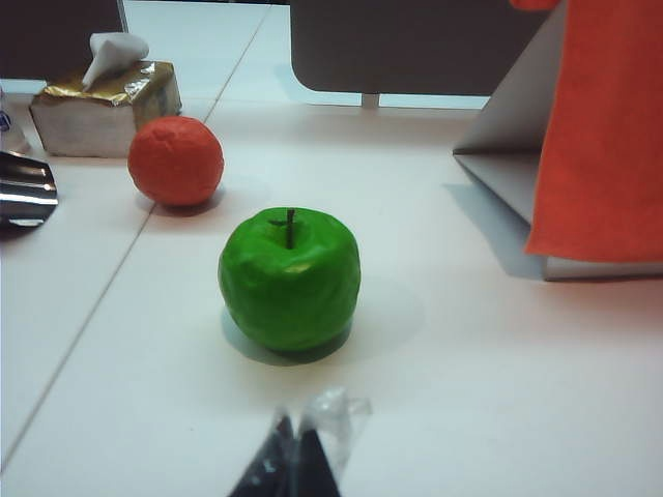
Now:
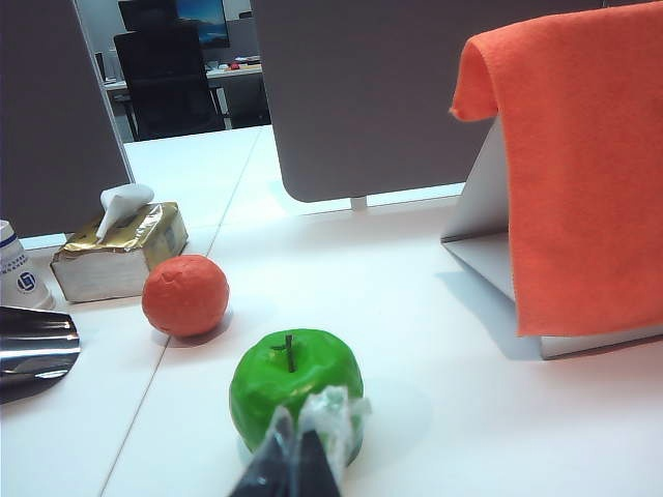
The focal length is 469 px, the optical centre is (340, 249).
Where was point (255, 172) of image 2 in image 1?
[260, 52]
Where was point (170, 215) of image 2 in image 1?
[164, 77]
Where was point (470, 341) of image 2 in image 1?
[471, 253]
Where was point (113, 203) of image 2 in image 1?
[103, 49]
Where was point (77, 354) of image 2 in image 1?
[53, 206]
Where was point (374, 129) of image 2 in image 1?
[402, 17]
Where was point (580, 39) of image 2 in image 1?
out of view
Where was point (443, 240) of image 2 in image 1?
[456, 152]
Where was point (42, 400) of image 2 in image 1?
[15, 247]
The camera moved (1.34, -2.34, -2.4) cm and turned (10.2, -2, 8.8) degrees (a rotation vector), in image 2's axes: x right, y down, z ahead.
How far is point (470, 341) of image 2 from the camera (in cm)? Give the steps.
Same point in image 1: (471, 253)
Lens distortion: small
With the camera's turn undone = (471, 253) rotated by (-10.2, 2, -8.8) degrees = (496, 316)
Shift in x = 496 - 470 = 26 px
Pixels from centre = 496 - 340 = 156 px
Depth = (focal length × move right - pixels from centre × move ahead) / shift = (469 × 1.34 - 156 × (-2.4)) / 26 = (628.46 - (-374.4)) / 26 = 1002.86 / 26 = 38.6 cm
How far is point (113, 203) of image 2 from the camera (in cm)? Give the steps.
Same point in image 1: (103, 49)
Lens distortion: small
With the camera's turn undone = (103, 49) rotated by (-10.2, 2, -8.8) degrees = (115, 178)
Shift in y = 178 - 203 = -25 px
Pixels from centre = 178 - 249 = -71 px
Depth = (focal length × move down - pixels from centre × move ahead) / shift = (469 × (-2.34) - (-71) × (-2.4)) / (-25) = (-1097.46 - 170.4) / (-25) = -1267.86 / (-25) = 50.7 cm
